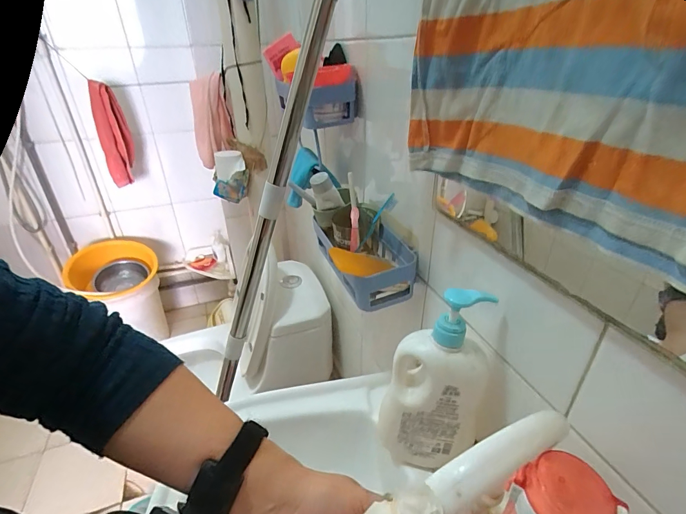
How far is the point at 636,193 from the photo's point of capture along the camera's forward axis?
0.240m

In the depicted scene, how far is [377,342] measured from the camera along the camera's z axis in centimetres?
90.6

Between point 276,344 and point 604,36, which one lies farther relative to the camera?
point 276,344

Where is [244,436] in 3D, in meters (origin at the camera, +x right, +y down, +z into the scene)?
(-0.085, 0.154, 0.310)

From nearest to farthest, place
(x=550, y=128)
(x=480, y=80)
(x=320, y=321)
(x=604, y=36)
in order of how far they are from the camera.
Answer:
(x=604, y=36), (x=550, y=128), (x=480, y=80), (x=320, y=321)

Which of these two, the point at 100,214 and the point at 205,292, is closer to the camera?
the point at 100,214

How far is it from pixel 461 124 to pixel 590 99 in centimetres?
13.1

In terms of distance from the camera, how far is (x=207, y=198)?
5.881 feet

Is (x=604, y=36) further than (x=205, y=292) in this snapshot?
No

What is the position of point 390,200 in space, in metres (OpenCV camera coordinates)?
(0.073, -0.086, 0.552)

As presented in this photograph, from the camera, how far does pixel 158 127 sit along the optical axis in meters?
1.597

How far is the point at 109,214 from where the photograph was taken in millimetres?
1707

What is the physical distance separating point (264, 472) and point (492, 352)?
0.934 feet

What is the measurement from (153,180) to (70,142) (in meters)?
0.337

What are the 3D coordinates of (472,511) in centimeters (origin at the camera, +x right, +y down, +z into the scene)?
(14.3, 28.2, 39.9)

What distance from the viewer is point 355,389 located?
0.586 meters

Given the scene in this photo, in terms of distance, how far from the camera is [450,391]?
40.6cm

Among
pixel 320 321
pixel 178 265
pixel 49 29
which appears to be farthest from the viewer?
pixel 178 265

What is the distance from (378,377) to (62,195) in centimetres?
171.7

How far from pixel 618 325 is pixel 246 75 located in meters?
1.119

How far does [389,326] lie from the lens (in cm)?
86.2

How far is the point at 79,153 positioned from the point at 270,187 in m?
1.562

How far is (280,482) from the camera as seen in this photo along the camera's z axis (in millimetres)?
296
